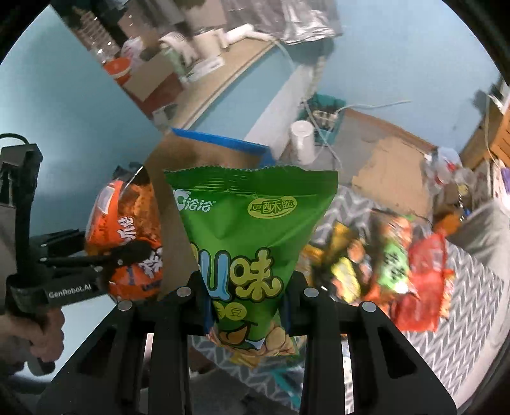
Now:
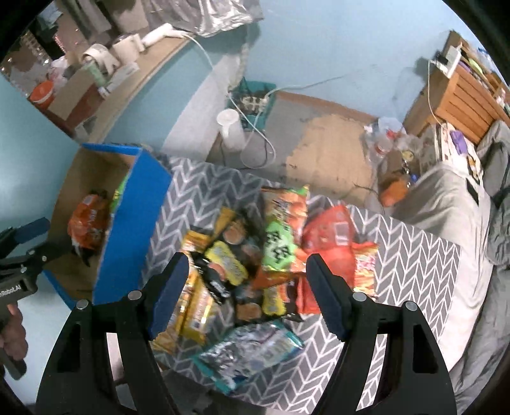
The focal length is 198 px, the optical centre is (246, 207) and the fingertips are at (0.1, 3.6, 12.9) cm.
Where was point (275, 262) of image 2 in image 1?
[391, 281]
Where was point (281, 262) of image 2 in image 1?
[396, 282]
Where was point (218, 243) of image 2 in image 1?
[342, 259]
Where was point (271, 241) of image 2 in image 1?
[389, 262]
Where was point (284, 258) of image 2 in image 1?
[400, 278]
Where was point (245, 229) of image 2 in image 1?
[363, 247]
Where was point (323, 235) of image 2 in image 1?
[424, 260]
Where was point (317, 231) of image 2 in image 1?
[419, 256]
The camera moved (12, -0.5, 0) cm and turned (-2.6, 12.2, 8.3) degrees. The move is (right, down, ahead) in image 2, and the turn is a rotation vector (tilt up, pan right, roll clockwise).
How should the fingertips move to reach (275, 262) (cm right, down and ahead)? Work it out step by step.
In image 1: (391, 281)
Lens distortion: too large to triangulate
Estimated depth ≈ 23.5 cm
Right of the camera ≈ 3.6 cm
Down from the camera ≈ 6.7 cm
Offset = (right, down, depth) - fingertips = (3.6, 6.7, 23.5) - (0.1, 3.6, 12.9) = (3.5, 3.1, 10.6) cm
Would the fingertips close on that exact spot? no
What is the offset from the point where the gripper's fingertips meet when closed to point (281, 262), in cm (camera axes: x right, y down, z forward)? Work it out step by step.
In image 1: (396, 282)
Lens distortion: too large to triangulate
Estimated depth ≈ 23.1 cm
Right of the camera ≈ 4.3 cm
Down from the camera ≈ 6.7 cm
Offset = (right, down, depth) - fingertips = (4.3, 6.7, 23.1) - (0.1, 3.6, 12.9) = (4.2, 3.1, 10.2) cm
Would the fingertips close on that exact spot? no
